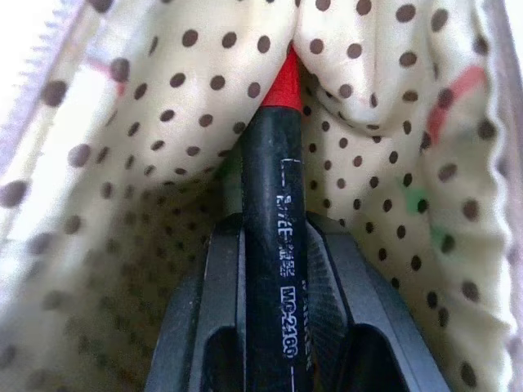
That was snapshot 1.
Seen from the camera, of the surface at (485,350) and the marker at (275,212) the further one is the marker at (275,212).
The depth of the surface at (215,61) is 76 millimeters.
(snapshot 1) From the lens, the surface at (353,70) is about 81 millimeters away.
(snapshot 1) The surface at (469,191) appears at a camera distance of 61 millimeters.
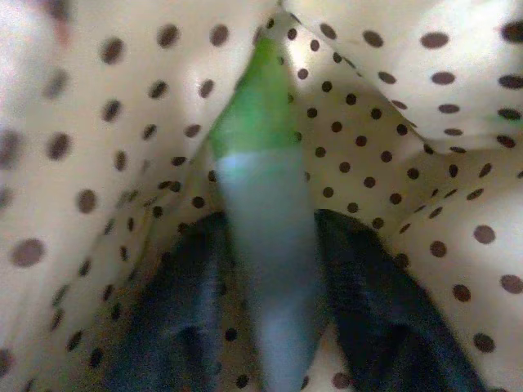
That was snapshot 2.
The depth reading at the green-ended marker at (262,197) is 87 millimeters.
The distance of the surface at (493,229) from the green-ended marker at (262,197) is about 54 millimeters.
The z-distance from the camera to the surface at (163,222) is 101 millimeters.
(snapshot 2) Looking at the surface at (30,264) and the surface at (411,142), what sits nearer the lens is the surface at (30,264).
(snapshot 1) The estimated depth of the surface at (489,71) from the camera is 56 millimeters.
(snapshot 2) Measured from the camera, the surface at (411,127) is 97 millimeters away.
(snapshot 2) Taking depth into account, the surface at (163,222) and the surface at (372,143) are 71 millimeters apart.
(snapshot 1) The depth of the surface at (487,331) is 60 millimeters.
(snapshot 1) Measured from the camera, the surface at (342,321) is 60 millimeters away.
